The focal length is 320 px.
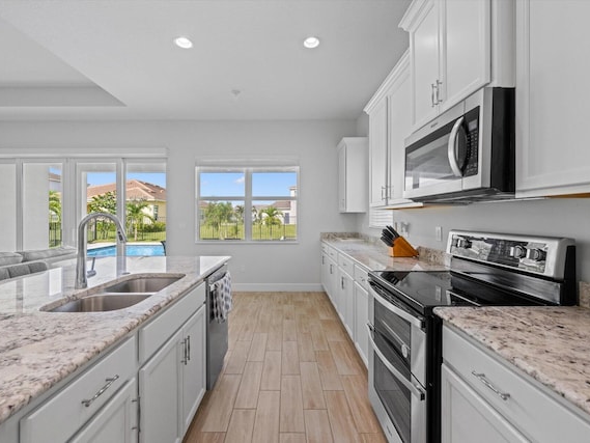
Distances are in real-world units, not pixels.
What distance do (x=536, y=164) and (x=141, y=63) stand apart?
3634mm

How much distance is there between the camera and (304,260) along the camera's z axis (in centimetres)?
537

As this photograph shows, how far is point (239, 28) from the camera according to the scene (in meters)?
2.78

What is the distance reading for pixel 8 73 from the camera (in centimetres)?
399

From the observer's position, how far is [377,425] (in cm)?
193

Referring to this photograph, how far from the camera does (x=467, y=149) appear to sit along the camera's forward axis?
1448 millimetres

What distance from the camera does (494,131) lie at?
132 cm

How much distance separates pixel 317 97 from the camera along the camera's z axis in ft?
14.3

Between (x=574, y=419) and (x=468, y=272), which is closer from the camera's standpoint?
(x=574, y=419)

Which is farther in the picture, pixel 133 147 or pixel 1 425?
pixel 133 147

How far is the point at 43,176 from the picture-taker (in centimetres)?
531

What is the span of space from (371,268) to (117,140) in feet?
16.0

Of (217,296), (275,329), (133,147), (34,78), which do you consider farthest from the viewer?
(133,147)

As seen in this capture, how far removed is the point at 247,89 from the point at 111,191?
3.10 metres

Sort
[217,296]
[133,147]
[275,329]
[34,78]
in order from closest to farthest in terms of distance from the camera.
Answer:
[217,296] → [275,329] → [34,78] → [133,147]

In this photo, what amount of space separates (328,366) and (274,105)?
11.6ft

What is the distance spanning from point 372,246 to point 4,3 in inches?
158

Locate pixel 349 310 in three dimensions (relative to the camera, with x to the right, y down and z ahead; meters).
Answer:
(0.51, 0.84, 3.02)

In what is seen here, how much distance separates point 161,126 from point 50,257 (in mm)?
2857

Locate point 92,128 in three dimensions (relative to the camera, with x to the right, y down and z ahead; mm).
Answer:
(-3364, -1551, 5219)

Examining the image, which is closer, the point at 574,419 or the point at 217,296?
the point at 574,419

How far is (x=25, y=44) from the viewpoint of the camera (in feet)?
10.9

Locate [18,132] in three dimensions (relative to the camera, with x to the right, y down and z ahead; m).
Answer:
(-4.61, -1.48, 5.19)
